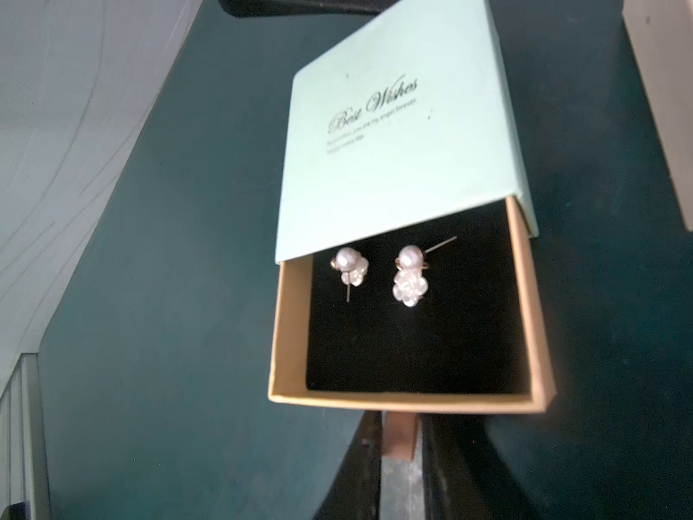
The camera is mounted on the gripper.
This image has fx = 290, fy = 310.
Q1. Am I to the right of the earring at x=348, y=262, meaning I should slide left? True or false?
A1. true

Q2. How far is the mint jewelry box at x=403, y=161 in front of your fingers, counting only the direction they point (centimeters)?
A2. approximately 3.8 centimeters

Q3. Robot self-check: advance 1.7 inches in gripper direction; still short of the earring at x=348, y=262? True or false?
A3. false

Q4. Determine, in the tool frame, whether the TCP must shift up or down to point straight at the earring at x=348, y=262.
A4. up

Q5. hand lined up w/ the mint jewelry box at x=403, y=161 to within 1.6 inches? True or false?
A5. false

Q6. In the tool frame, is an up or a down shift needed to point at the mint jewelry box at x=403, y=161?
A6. up

